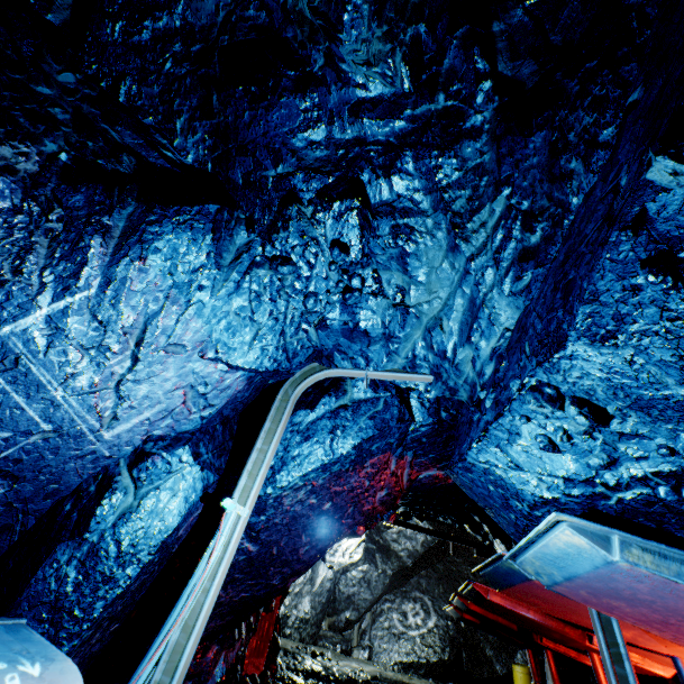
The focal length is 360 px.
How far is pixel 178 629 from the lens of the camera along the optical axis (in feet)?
9.51

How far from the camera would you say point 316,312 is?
12.7 ft

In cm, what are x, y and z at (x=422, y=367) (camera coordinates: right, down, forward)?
(90, 29, 405)

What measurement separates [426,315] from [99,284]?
289cm

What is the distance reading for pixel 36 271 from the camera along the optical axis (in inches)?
98.1

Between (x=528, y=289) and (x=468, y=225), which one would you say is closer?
(x=528, y=289)

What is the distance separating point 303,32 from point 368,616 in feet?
66.8

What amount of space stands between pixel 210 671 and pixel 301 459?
120 inches

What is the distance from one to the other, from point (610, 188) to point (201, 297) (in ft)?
10.0

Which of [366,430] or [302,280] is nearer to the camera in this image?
[302,280]

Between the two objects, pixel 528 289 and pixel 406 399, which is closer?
pixel 528 289

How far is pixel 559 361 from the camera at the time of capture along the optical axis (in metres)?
2.05

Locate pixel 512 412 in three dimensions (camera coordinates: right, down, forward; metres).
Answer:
(1.26, 0.52, 2.69)

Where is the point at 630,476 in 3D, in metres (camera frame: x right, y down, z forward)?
(1.76, 0.82, 2.23)

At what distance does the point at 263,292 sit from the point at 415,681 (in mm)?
16391

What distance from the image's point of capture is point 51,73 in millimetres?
2509

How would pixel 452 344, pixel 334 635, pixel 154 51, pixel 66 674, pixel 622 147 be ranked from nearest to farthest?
pixel 622 147, pixel 66 674, pixel 154 51, pixel 452 344, pixel 334 635

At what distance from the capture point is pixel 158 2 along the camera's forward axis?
2546 millimetres

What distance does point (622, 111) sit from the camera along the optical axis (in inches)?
78.4

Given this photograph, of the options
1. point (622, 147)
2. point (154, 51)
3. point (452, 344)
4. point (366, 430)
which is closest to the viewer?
point (622, 147)

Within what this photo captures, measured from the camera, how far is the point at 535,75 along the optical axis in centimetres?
244

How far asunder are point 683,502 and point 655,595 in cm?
99

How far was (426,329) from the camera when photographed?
3731 mm
